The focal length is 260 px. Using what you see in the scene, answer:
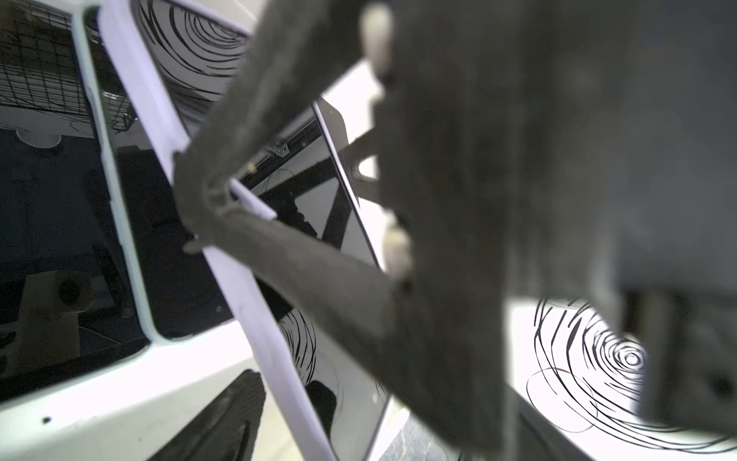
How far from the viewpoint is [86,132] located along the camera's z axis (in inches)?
4.41

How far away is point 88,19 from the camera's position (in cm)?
11.1

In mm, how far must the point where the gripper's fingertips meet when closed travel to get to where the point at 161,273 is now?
101

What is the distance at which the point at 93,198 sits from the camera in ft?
0.364

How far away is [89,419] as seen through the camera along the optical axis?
11.6cm

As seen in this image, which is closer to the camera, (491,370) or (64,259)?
(491,370)

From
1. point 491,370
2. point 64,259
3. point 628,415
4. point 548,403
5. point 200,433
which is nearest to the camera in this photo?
point 491,370

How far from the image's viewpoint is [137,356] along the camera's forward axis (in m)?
0.114

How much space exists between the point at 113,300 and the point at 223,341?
67 millimetres

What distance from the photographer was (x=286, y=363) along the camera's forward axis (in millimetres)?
67

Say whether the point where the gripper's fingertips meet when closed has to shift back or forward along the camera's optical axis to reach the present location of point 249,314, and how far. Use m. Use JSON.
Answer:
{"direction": "back", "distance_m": 0.029}

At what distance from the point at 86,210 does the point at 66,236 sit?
11 millimetres

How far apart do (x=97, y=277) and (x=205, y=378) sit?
8.0cm

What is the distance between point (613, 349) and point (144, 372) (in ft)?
2.200

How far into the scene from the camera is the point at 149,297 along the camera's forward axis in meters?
0.112

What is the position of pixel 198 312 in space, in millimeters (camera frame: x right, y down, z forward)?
(-82, 36, 126)

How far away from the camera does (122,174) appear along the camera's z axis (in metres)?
0.112

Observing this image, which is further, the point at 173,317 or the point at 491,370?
the point at 173,317

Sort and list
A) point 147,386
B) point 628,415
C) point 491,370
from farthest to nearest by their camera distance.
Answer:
point 628,415 > point 147,386 > point 491,370

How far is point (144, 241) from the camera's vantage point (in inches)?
4.49

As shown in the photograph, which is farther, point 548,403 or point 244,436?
point 548,403

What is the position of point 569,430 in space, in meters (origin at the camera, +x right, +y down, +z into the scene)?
(0.415, 0.374, 0.521)

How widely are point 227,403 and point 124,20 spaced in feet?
0.323

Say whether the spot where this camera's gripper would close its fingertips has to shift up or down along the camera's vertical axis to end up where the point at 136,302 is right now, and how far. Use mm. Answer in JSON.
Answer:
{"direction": "up", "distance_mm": 22}

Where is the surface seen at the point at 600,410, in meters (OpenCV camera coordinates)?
(0.448, 0.314, 0.488)

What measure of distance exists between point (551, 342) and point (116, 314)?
663mm

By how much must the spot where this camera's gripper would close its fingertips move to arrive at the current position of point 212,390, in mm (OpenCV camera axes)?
(-92, 38, 59)
